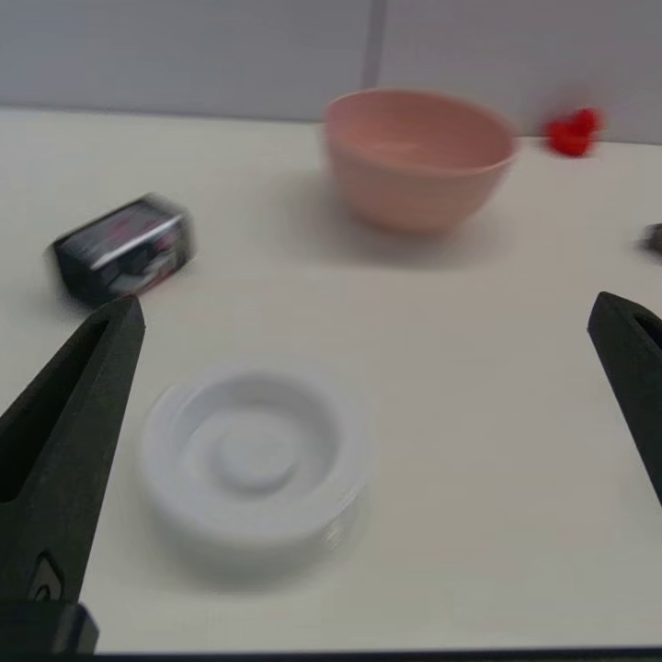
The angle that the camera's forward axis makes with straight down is 48 degrees.
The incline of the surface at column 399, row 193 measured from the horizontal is 71 degrees.
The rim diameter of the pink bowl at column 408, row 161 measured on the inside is 14cm.
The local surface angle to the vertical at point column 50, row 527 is 4 degrees.
